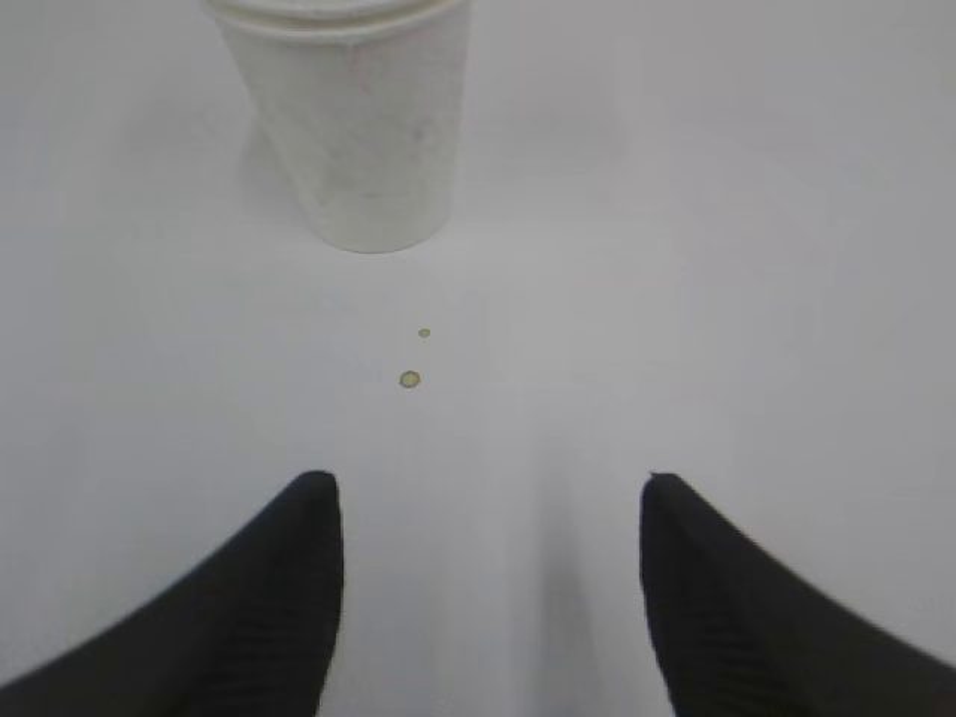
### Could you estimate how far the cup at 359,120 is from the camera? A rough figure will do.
Close to 0.20 metres.

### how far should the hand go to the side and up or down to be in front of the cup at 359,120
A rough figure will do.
Approximately 0.04 metres left and 0.06 metres up.

